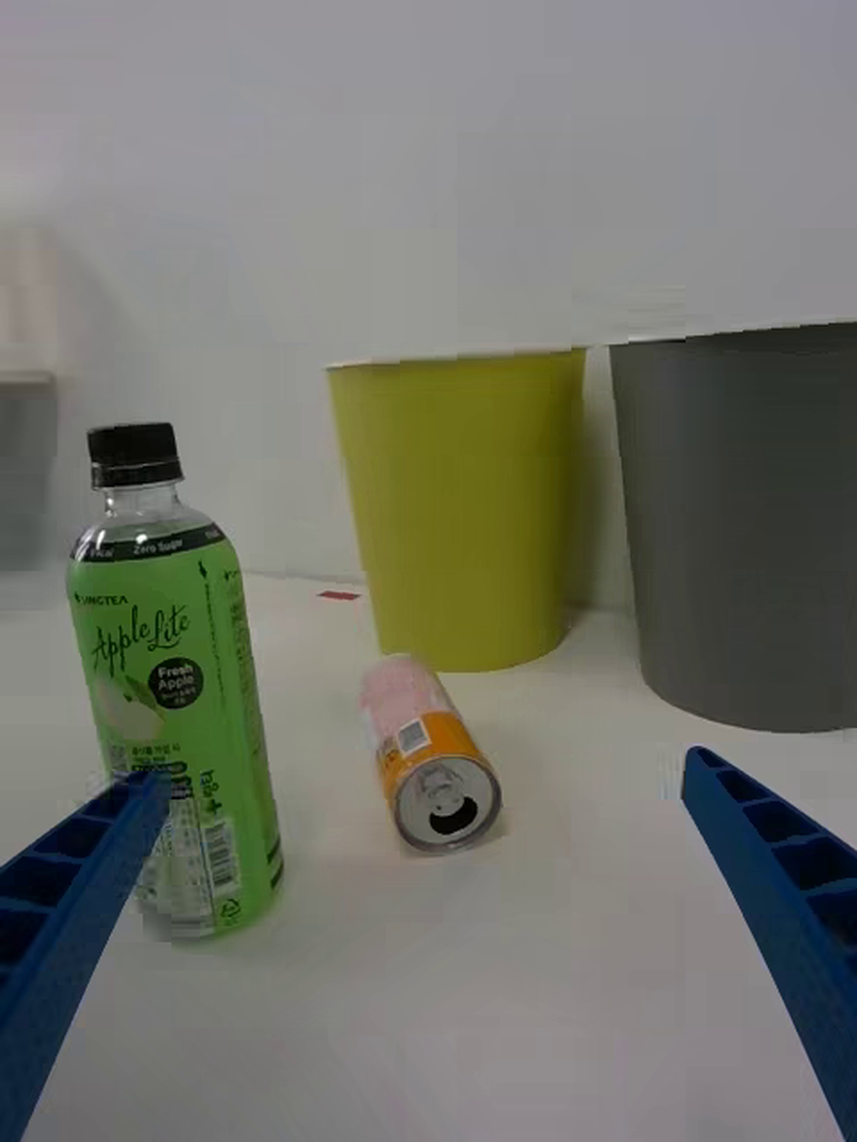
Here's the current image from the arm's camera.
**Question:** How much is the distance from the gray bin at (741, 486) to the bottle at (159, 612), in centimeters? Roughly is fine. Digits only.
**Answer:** 30

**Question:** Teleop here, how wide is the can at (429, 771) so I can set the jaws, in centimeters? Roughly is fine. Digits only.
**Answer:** 5

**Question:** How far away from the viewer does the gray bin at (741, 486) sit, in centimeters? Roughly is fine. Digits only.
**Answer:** 37

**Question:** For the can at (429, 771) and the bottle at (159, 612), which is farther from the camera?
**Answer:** can

